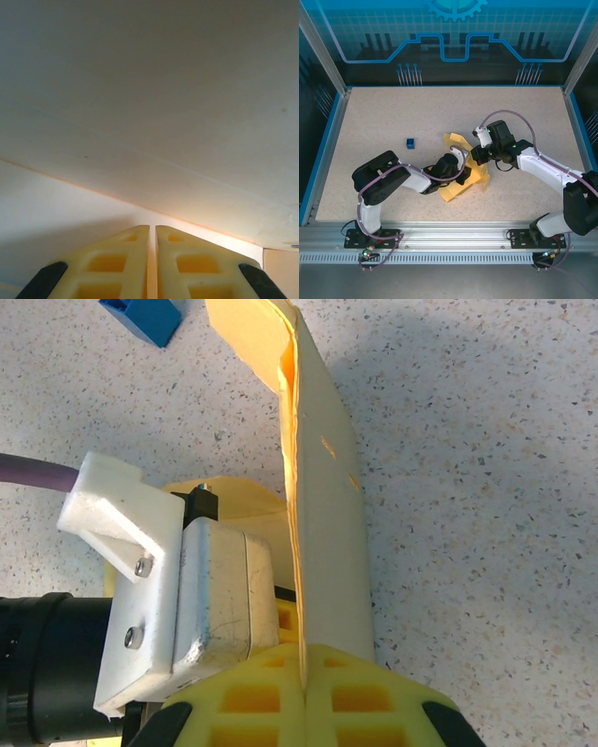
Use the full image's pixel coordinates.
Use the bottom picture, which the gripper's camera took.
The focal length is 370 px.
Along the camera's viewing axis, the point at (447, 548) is 192 millimetres out.
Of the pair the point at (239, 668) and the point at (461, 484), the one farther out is the point at (461, 484).
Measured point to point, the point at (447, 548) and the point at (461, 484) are 36 millimetres apart.
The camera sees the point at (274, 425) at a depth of 242 millimetres.
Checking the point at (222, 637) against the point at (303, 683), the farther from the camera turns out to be the point at (222, 637).
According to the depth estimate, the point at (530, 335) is 201 millimetres from the camera.
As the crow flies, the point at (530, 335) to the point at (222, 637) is 227 millimetres.
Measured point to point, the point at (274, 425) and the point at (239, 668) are 192 millimetres apart.
